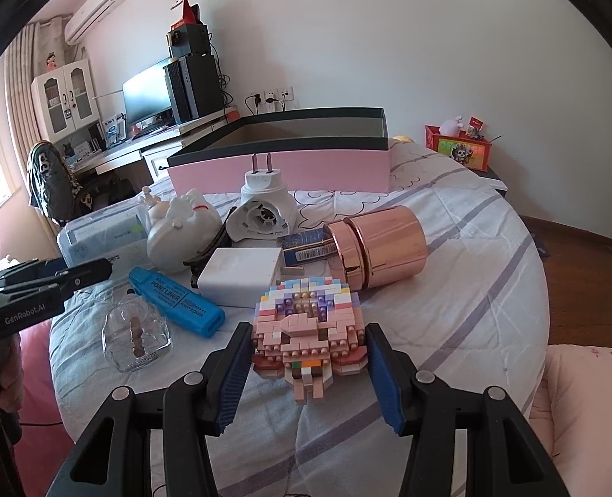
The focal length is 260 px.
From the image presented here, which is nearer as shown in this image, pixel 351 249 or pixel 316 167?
pixel 351 249

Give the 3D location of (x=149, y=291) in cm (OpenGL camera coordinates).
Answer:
(-11.2, -2.9, -15.8)

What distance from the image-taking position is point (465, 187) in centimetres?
25.0

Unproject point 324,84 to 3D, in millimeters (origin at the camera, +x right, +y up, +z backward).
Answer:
(98, 902, -1206)

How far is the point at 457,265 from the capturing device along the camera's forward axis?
159 mm

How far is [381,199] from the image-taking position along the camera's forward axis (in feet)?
0.793

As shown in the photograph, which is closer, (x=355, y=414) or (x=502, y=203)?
(x=355, y=414)

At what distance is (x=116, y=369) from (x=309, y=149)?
0.254 meters

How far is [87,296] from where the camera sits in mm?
179

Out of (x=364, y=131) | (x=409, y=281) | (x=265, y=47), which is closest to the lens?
(x=409, y=281)

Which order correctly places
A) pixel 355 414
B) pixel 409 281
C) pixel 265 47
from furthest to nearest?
1. pixel 265 47
2. pixel 409 281
3. pixel 355 414

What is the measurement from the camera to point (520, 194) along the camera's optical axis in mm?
1213

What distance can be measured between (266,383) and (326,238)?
106 millimetres

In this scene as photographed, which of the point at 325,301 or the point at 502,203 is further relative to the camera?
the point at 502,203

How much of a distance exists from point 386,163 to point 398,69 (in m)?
1.249

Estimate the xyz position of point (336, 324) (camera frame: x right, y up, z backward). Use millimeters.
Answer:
(13, -31, -103)

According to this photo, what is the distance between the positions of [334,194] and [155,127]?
66.72 inches

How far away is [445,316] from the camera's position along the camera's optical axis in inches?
5.06

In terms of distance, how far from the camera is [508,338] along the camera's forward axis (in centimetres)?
10.7

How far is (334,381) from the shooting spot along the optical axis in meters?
0.109

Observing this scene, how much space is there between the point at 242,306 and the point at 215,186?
20.6cm

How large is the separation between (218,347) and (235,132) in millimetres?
434

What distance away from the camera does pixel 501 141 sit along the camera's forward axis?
107.9 centimetres
